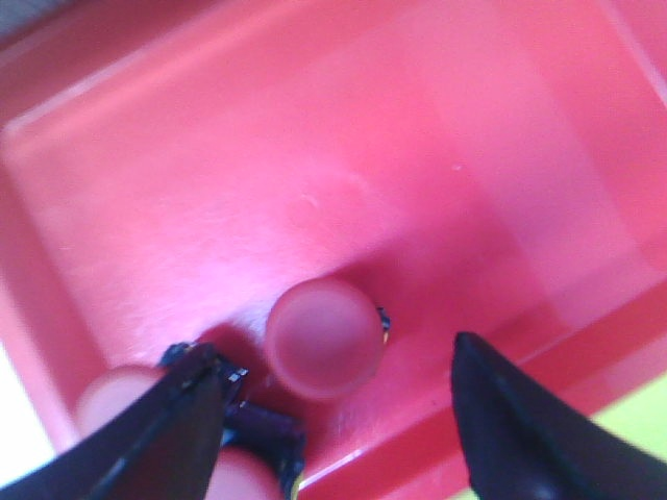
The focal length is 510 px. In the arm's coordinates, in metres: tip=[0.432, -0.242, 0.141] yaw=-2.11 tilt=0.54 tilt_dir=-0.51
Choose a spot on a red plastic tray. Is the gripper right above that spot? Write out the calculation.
Red plastic tray: at (454, 156)
Spot straight below the gripper: (345, 367)
Error right in the image ≈ 0.053 m
Error up in the image ≈ 0.090 m
Image right, in the arm's axes = (cos(yaw), sin(yaw)) = (cos(-2.11), sin(-2.11)) = (-0.513, -0.858)
Image up, in the arm's axes = (-sin(yaw), cos(yaw)) = (0.858, -0.513)
Move = error right × image right + error up × image up = 0.053 × (-0.513, -0.858) + 0.090 × (0.858, -0.513) = (0.050, -0.092) m
Goal = tip + move = (0.432, -0.242) + (0.050, -0.092) = (0.482, -0.334) m
Length of the move = √(0.050² + (-0.092)²) = 0.105 m
Lined up (within 0.02 m)? 0.105 ≥ 0.02, so no
